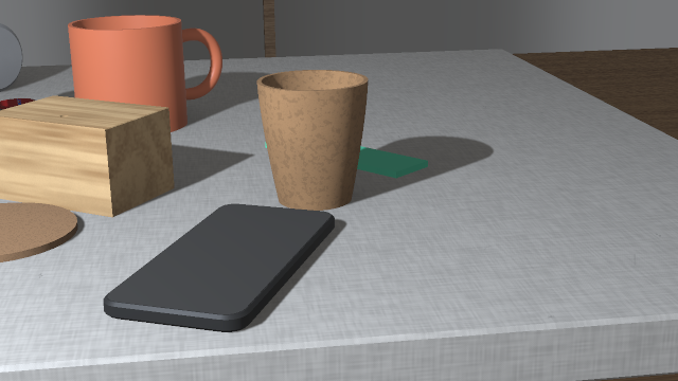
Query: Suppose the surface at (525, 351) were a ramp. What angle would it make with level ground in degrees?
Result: roughly 90°
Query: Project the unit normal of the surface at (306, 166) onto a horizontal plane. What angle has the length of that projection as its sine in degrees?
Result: roughly 81°
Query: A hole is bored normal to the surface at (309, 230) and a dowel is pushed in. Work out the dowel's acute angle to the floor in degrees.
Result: roughly 89°
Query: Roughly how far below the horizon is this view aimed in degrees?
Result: roughly 18°
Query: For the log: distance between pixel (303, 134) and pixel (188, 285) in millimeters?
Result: roughly 135 mm
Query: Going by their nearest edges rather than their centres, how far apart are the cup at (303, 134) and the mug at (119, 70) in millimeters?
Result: roughly 172 mm
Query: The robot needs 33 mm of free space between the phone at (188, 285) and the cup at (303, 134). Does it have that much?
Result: no
